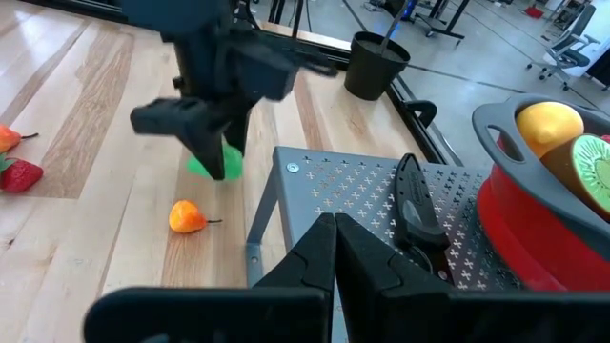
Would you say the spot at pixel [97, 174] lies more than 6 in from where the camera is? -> yes
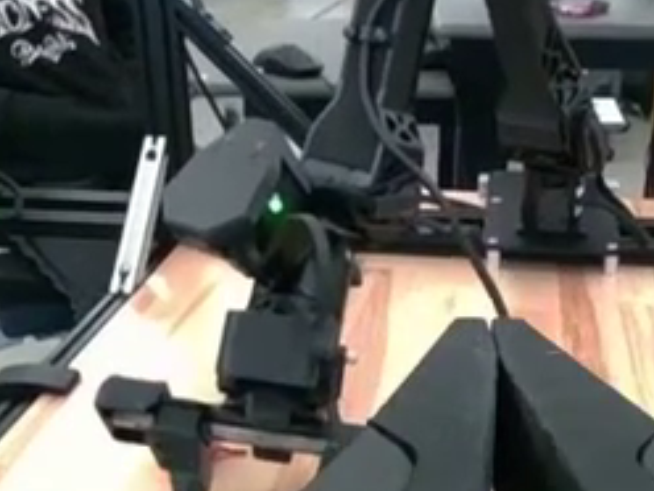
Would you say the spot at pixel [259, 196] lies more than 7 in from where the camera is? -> yes
